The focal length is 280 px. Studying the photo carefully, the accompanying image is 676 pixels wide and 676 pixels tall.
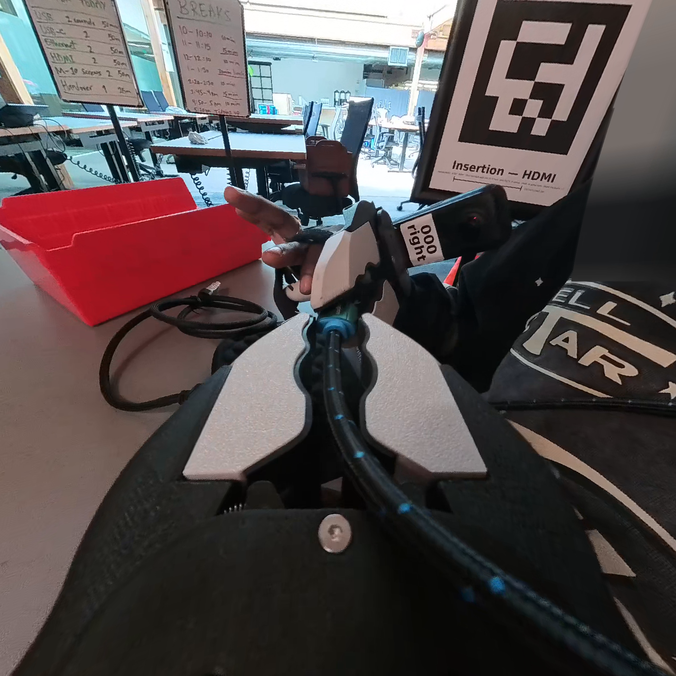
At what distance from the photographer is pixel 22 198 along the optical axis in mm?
373

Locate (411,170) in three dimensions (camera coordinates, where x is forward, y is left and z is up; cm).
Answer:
(481.2, -123.9, 284.0)

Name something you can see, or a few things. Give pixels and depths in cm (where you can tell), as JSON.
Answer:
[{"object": "red bin", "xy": [120, 252], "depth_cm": 31.4}, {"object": "framed marker card", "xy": [530, 95], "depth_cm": 38.3}, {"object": "HDMI cable", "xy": [369, 471]}, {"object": "counter", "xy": [47, 431], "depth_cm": 22.2}]

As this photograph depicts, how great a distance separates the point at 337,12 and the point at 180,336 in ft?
22.290

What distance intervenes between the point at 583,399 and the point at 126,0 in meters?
8.114

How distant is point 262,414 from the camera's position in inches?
3.02

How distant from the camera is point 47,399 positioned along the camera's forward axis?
0.246 meters

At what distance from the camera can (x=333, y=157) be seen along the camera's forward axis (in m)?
1.746

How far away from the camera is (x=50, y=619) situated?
4.4 cm

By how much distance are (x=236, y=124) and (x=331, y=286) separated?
294.6cm

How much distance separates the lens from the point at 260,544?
48mm

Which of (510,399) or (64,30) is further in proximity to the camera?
(64,30)

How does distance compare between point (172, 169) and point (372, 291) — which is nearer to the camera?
point (372, 291)

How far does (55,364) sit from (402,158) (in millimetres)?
5559

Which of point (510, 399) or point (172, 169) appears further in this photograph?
point (172, 169)

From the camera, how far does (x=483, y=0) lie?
359 millimetres

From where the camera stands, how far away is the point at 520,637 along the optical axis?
3.9cm

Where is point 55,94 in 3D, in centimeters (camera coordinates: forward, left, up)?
(411.5, 410.0, 353.8)
